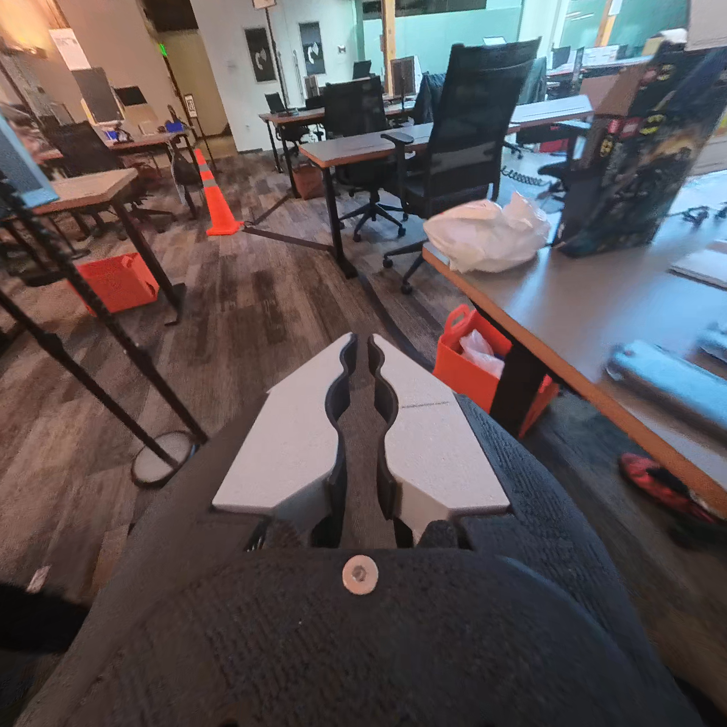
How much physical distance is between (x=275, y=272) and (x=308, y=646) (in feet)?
8.331

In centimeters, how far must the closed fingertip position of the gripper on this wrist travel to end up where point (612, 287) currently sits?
69.0

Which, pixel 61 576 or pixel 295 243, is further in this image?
pixel 295 243

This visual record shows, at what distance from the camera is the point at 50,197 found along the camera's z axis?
0.605m

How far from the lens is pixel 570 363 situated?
0.474m

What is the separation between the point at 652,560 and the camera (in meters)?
0.823

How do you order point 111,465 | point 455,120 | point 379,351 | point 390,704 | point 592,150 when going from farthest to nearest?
point 455,120, point 111,465, point 592,150, point 379,351, point 390,704

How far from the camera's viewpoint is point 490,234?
23.91 inches

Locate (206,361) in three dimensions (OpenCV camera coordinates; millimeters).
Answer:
(-847, -13, 1645)

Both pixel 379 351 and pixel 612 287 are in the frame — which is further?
pixel 612 287

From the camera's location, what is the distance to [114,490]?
1134mm

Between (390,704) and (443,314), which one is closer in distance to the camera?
(390,704)

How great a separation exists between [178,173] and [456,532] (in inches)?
169.13

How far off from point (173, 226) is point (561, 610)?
4.429 m

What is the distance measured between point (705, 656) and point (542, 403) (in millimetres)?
665

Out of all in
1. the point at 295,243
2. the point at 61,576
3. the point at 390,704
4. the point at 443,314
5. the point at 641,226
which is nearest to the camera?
the point at 390,704

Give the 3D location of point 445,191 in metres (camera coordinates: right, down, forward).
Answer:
(0.427, -0.891, 1.580)

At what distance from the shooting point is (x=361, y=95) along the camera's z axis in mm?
2401

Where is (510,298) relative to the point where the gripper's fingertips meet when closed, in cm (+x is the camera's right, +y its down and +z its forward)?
(29.8, -11.8, 46.3)

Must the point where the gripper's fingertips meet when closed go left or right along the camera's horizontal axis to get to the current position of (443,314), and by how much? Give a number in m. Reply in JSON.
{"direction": "right", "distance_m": 0.454}

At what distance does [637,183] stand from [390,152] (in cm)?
134.8

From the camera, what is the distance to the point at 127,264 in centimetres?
208.1

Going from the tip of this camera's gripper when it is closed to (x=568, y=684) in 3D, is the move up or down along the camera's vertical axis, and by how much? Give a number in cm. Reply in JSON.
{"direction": "down", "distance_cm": 5.5}

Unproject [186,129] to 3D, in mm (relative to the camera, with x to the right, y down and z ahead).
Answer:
(-2631, -3481, 4534)

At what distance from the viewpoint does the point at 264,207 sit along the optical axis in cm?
375.3

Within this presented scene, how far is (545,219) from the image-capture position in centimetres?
68.4

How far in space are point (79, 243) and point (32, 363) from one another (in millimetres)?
2421
